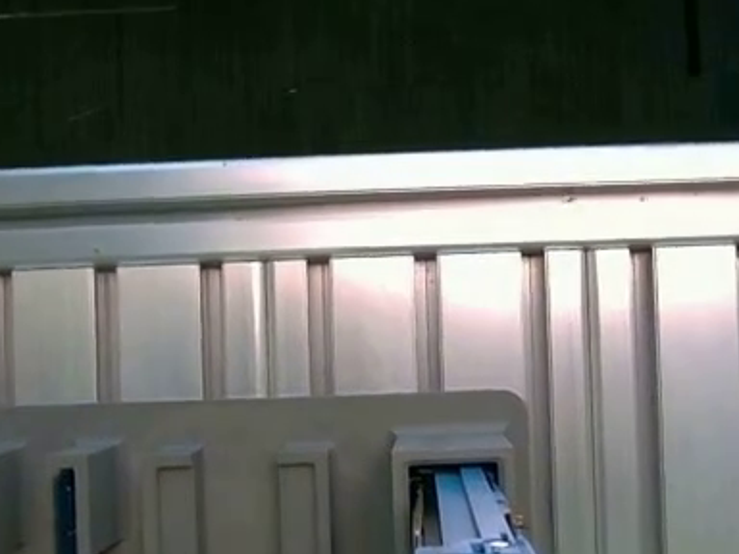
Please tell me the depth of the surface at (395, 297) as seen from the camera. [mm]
281 millimeters
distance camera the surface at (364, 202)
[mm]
285 millimeters
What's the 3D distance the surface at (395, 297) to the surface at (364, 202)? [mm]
37 millimeters
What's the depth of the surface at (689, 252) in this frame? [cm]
27.5 centimeters
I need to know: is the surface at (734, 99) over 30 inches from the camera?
yes
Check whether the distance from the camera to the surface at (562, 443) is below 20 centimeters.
no
